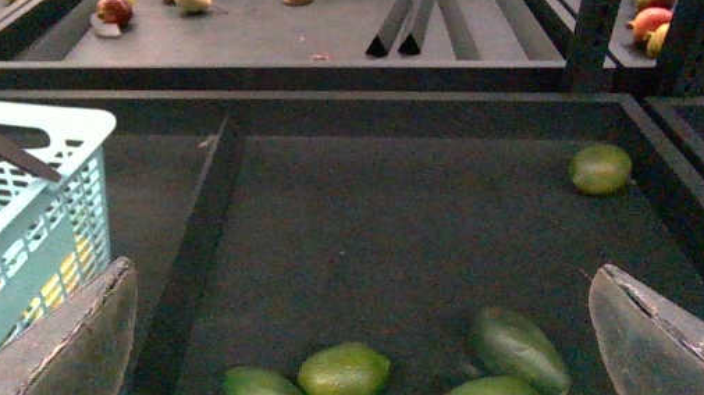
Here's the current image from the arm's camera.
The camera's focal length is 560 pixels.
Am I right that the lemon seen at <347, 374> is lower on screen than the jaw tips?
yes

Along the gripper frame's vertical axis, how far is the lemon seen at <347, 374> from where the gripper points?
down: 0.343 metres

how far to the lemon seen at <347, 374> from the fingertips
0.427 metres

